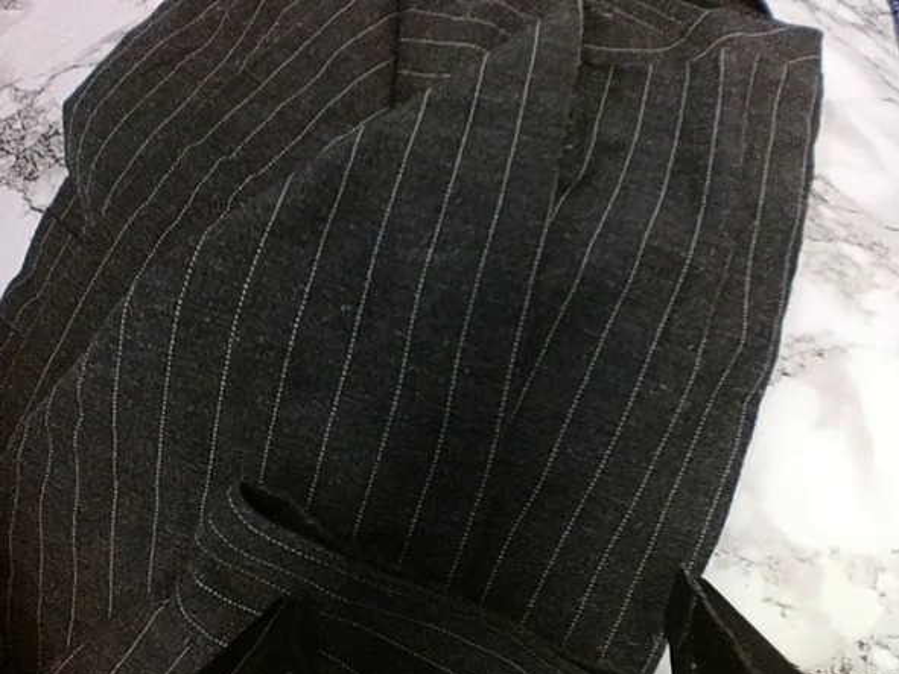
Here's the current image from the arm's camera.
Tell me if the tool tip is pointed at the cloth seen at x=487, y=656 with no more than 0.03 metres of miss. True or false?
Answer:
True
